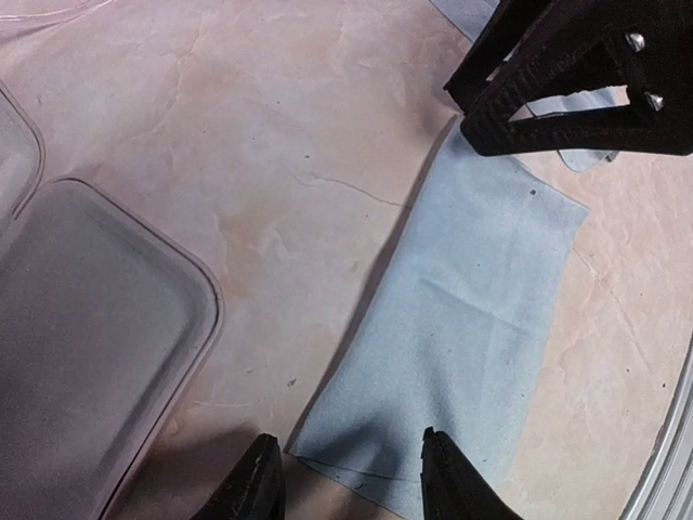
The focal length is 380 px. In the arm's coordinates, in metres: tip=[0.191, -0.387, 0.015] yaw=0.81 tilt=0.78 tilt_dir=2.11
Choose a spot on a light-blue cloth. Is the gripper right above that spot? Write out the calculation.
Light-blue cloth: at (444, 356)
Going straight down, the gripper lands at: (344, 444)
Offset right in the image ≈ 0.033 m
Offset up in the image ≈ 0.025 m
Image right, in the arm's axes = (cos(yaw), sin(yaw)) = (cos(0.81), sin(0.81)) = (0.689, 0.724)
Image up, in the arm's axes = (-sin(yaw), cos(yaw)) = (-0.724, 0.689)
Move = offset right × image right + offset up × image up = 0.033 × (0.689, 0.724) + 0.025 × (-0.724, 0.689) = (0.005, 0.041) m
Goal = tip + move = (0.191, -0.387) + (0.005, 0.041) = (0.196, -0.346) m
Distance to move = √(0.005² + 0.041²) = 0.041 m
Lined up (within 0.02 m)? 0.041 ≥ 0.02, so no
